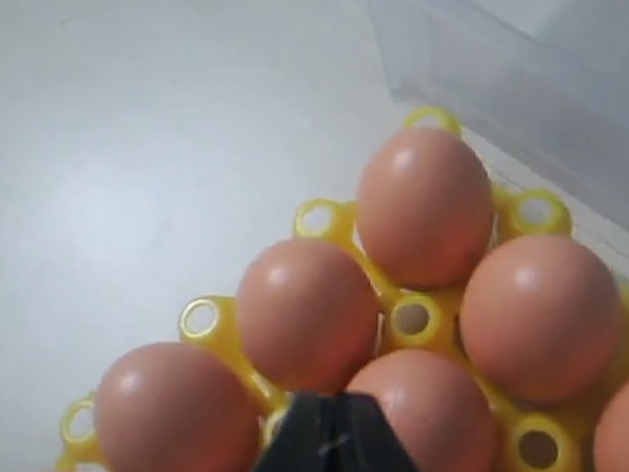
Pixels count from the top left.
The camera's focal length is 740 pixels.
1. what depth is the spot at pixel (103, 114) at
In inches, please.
Approx. 13.5 in
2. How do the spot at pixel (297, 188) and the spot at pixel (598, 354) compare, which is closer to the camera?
The spot at pixel (598, 354)
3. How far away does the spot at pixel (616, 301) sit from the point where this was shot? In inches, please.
Approx. 7.2 in
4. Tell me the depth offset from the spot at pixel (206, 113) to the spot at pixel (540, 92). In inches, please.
Approx. -4.2 in
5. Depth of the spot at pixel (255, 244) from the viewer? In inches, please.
Approx. 11.5 in
